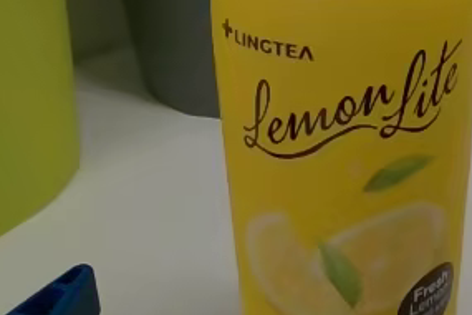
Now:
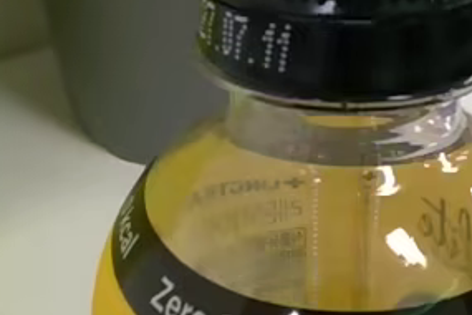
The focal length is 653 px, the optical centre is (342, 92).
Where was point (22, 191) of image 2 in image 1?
[113, 141]
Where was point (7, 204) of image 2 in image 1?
[103, 150]
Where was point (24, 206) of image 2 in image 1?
[116, 150]
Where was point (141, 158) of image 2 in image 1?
[206, 113]
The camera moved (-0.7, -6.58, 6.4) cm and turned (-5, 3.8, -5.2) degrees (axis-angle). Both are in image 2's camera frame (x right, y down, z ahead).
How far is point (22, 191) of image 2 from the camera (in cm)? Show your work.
Same point in image 1: (113, 141)
Lens distortion: small
With the camera's turn undone = (113, 141) rotated by (5, -3.8, 5.2) degrees = (63, 61)
Parallax in y = 61 - 191 = -130 px
Pixels from centre = 61 - 92 = -31 px
Depth = (focal length × move down - pixels from centre × move ahead) / parallax = (653 × (-6.58) - (-31) × 6.4) / (-130) = (-4296.74 - (-198.4)) / (-130) = -4098.34 / (-130) = 31.5 cm
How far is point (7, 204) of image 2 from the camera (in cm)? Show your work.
Same point in image 1: (103, 150)
Lens distortion: small
With the camera's turn undone = (103, 150) rotated by (5, -3.8, 5.2) degrees = (51, 69)
Parallax in y = 69 - 204 = -135 px
Pixels from centre = 69 - 92 = -23 px
Depth = (focal length × move down - pixels from centre × move ahead) / parallax = (653 × (-6.58) - (-23) × 6.4) / (-135) = (-4296.74 - (-147.2)) / (-135) = -4149.54 / (-135) = 30.7 cm
